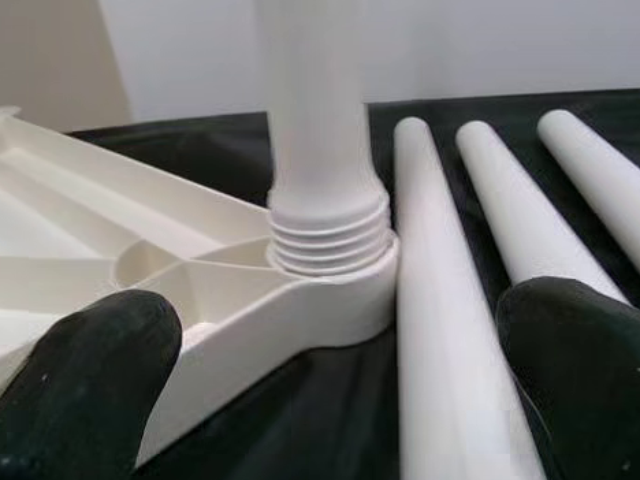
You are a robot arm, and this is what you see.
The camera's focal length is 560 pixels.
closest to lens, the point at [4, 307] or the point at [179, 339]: the point at [179, 339]
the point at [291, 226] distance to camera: 7.8 inches
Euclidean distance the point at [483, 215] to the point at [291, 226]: 5.4 inches
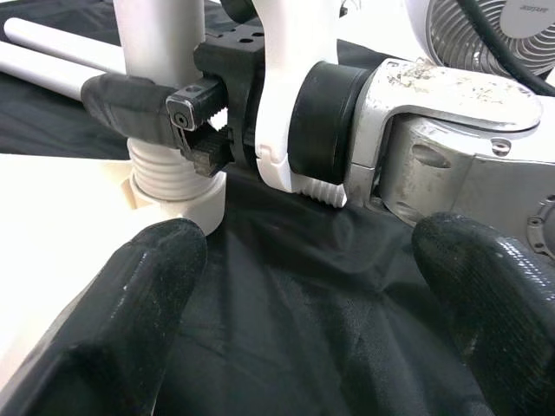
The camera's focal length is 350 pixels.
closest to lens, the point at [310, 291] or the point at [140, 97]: the point at [140, 97]
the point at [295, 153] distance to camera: 5.0 inches
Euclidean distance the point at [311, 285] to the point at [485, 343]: 5.0 inches
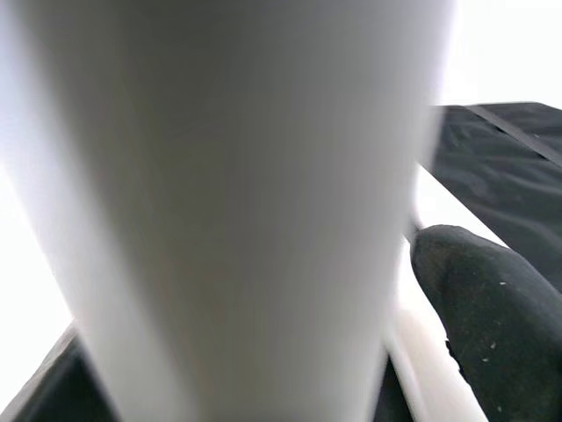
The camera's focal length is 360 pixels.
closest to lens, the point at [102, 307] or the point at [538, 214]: the point at [102, 307]
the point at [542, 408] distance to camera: 2.2 inches
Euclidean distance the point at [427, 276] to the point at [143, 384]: 2.2 inches
